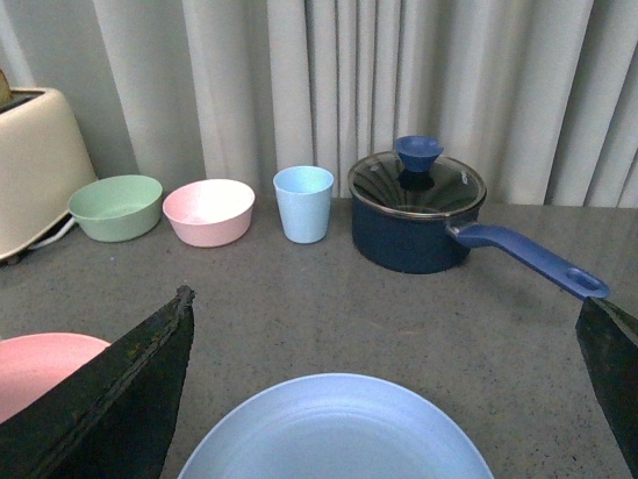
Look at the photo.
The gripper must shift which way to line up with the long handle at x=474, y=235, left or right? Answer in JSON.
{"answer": "right"}
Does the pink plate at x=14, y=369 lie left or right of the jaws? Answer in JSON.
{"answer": "left"}
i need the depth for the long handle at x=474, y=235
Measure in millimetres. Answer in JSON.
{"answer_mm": 473}
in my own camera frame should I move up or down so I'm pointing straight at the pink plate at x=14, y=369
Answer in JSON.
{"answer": "down"}
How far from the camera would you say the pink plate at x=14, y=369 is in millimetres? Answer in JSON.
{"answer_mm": 396}
